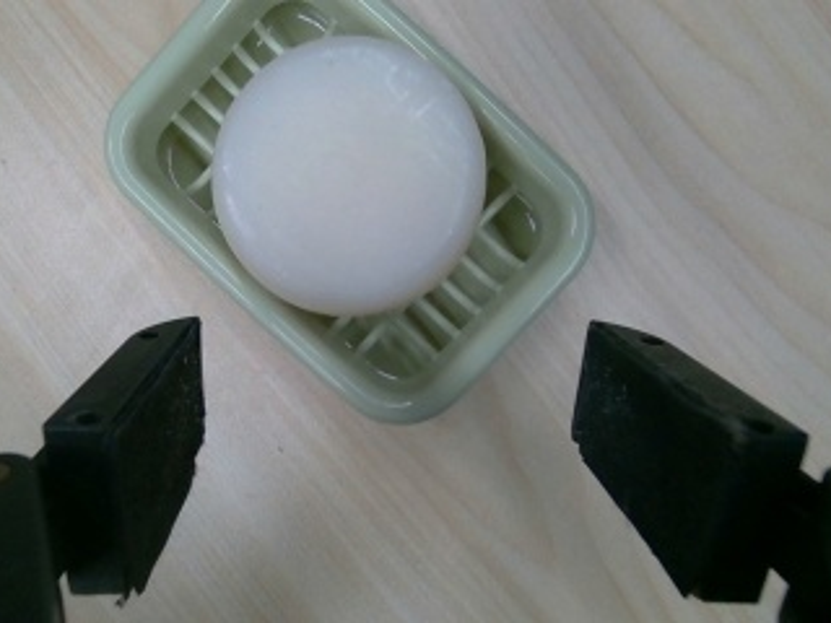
(1) What's the grasp width for the round white soap bar? [m] Answer in a sentence.
Solution: The true width of the round white soap bar is 0.06 m.
(2) Estimate the distance between the camera and the pale green ridged soap dish. [m] Answer in a sentence.
Solution: Seen from the camera, the pale green ridged soap dish lies at a depth of 0.15 m.
(3) What is the Euclidean distance between the round white soap bar at (349, 167) and the pale green ridged soap dish at (538, 255)? [m] Answer in a sentence.
Solution: Between the round white soap bar and the pale green ridged soap dish, the distance is 0.06 m.
